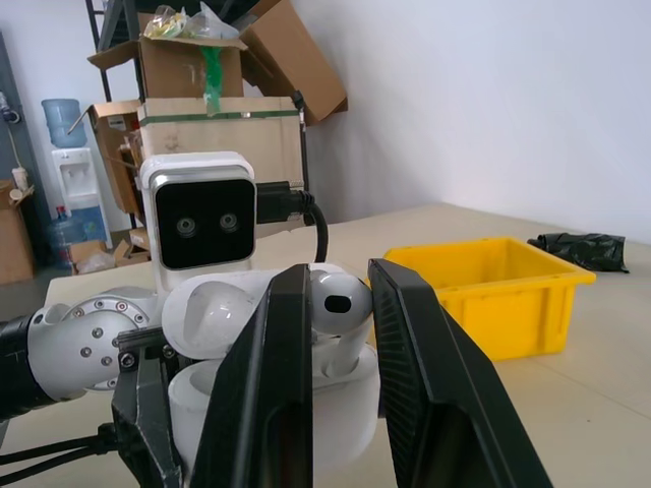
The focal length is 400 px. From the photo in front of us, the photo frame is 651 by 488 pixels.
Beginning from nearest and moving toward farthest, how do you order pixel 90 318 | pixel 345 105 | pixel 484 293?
pixel 90 318 → pixel 484 293 → pixel 345 105

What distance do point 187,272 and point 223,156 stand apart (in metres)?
0.052

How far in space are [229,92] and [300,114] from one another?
0.189 metres

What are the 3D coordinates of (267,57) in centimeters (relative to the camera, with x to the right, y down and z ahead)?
(-13.9, -47.9, 104.0)

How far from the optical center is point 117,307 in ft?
0.732

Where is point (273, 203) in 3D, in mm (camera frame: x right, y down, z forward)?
(-22, -18, 191)

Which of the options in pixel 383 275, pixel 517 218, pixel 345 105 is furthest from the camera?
pixel 345 105

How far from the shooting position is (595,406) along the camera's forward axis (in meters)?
0.301

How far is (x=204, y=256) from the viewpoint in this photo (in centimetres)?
16.8

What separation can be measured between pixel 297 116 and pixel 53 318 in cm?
91.5

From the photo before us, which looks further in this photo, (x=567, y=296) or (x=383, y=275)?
(x=567, y=296)

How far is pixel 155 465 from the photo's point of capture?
0.099 m

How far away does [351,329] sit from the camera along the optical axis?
0.094 metres

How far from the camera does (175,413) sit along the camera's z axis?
9.8cm

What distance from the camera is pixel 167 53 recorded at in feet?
3.112

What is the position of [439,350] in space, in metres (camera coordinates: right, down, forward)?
(0.019, 0.017, 0.064)

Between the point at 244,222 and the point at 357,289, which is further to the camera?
the point at 244,222

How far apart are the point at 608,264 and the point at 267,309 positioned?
607 mm

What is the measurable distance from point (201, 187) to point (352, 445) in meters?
0.107

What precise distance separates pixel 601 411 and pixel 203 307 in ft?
1.060

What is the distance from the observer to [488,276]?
454 mm

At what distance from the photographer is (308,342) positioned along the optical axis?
66mm

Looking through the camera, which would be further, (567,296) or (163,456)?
(567,296)
